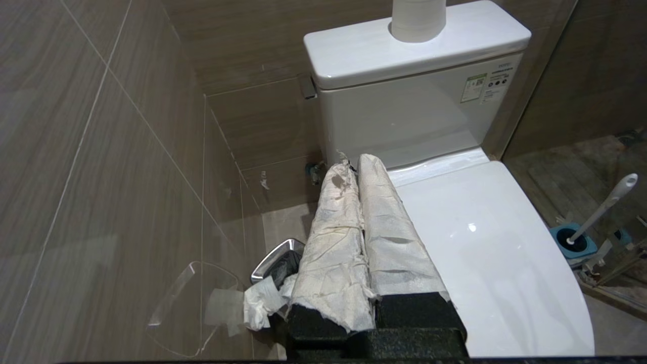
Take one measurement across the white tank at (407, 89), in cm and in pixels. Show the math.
Actual span ≈ 40.3 cm
Opposite edges: (321, 105), (516, 69)
Span in the image = √((516 - 321)² + (105 - 69)²) = 198 px
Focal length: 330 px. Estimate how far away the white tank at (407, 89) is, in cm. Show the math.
Distance = focal length · actual span / span in the image = 330 · 40.3 / 198 = 67.2 cm
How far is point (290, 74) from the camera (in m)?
0.842
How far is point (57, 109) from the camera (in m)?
0.280
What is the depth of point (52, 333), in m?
0.226
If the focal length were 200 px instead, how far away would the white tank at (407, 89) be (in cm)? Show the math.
Distance = focal length · actual span / span in the image = 200 · 40.3 / 198 = 40.7 cm
